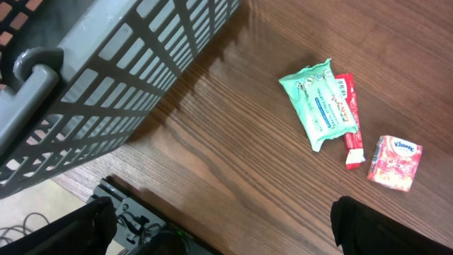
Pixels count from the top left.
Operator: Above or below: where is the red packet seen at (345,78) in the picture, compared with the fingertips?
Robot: above
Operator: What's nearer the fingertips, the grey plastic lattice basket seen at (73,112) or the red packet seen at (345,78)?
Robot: grey plastic lattice basket
